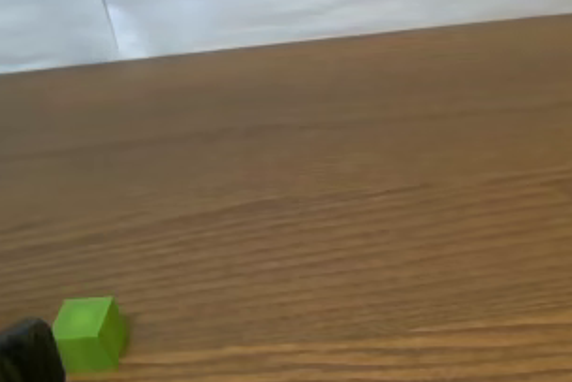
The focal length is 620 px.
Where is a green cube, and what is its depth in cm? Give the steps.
Location: (89, 322)
Edge pixels: (87, 298), (93, 371)
Size in the image = √((93 − 87)² + (371 − 298)²) = 73 px
Real size ≈ 3.6 cm
Distance from the camera = focal length × real size / size in the image = 620 × 3.6 / 73 = 30.6 cm
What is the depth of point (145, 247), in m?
0.384
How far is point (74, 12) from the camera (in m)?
0.601
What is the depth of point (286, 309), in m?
0.330
